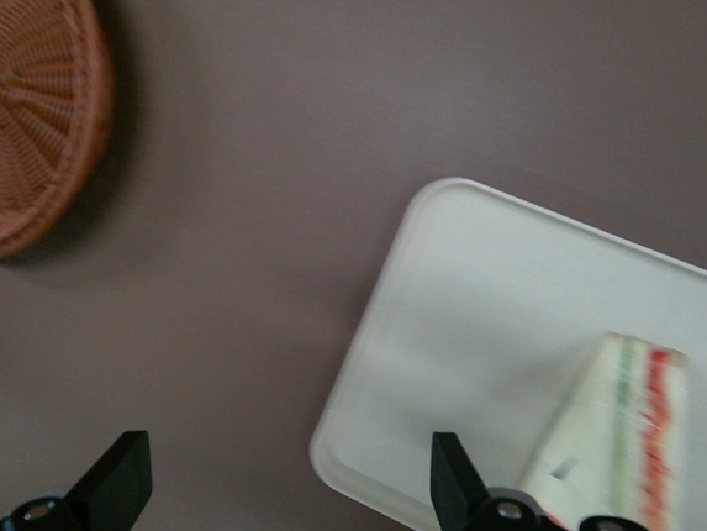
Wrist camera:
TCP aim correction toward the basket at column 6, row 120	Left 0.264 meters; up 0.151 meters.
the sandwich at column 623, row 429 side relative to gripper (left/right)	Right.
